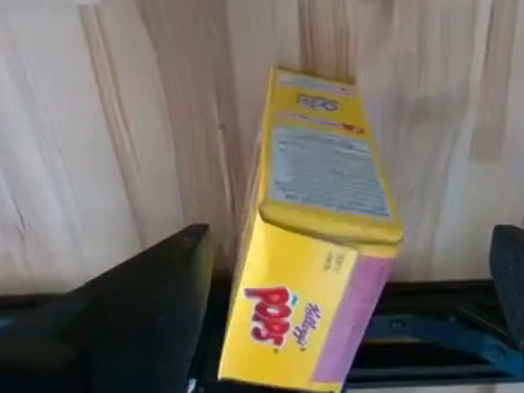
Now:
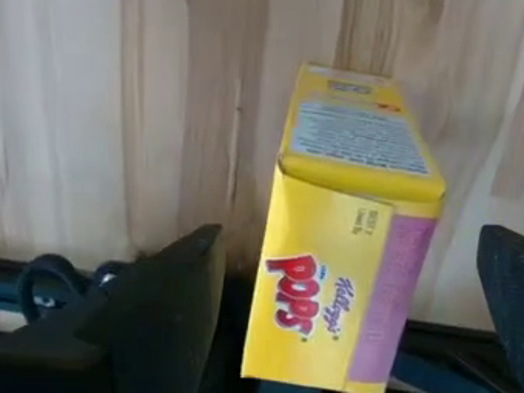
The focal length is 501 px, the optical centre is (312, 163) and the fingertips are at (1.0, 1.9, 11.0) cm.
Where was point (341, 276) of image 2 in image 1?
[310, 302]
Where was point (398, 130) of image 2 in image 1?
[364, 160]
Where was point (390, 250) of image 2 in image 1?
[353, 283]
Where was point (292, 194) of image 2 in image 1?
[270, 239]
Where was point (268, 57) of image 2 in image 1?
[238, 72]
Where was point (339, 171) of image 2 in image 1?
[313, 218]
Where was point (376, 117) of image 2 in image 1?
[344, 144]
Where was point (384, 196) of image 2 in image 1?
[351, 240]
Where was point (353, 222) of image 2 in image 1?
[324, 261]
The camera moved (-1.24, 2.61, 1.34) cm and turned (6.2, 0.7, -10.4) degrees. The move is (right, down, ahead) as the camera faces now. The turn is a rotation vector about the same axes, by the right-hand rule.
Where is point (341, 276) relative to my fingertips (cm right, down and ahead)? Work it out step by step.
Match in image 1: (310, 302)
Lens distortion: small
Corrected for the turn = (310, 302) rotated by (-6.2, -0.7, 10.4) degrees = (273, 359)
Shift in y = 359 - 276 = 83 px
Pixels from centre = 359 - 163 = 196 px
Depth = (focal length * move down - pixels from centre * move ahead) / shift = (501 * 2.61 - 196 * 1.34) / 83 = (1307.61 - 262.64) / 83 = 1044.97 / 83 = 12.6 cm
Right of the camera = (x - centre x) * depth / focal length = (341 - 312) * 12.6 / 501 = 0.7 cm
Down from the camera = (y - centre y) * depth / focal length = (276 - 163) * 12.6 / 501 = 2.8 cm
From the fingertips = (right, down, depth) - fingertips = (0.7, 2.8, 12.6) - (1.0, 1.9, 11.0) = (-0.3, 0.9, 1.6) cm
If I closed now, would that point be between the fingertips? maybe
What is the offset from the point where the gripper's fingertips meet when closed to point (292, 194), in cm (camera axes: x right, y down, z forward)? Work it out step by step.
Match in image 1: (270, 239)
Lens distortion: small
Corrected for the turn = (270, 239) rotated by (-6.2, -0.7, 10.4) degrees = (245, 286)
Shift in y = 286 - 194 = 92 px
Pixels from centre = 286 - 163 = 123 px
Depth = (focal length * move down - pixels from centre * move ahead) / shift = (501 * 2.61 - 123 * 1.34) / 92 = (1307.61 - 164.82) / 92 = 1142.79 / 92 = 12.4 cm
Right of the camera = (x - centre x) * depth / focal length = (292 - 312) * 12.4 / 501 = -0.5 cm
Down from the camera = (y - centre y) * depth / focal length = (194 - 163) * 12.4 / 501 = 0.8 cm
From the fingertips = (right, down, depth) - fingertips = (-0.5, 0.8, 12.4) - (1.0, 1.9, 11.0) = (-1.5, -1.1, 1.4) cm
If I closed now, would that point be between the fingertips? no
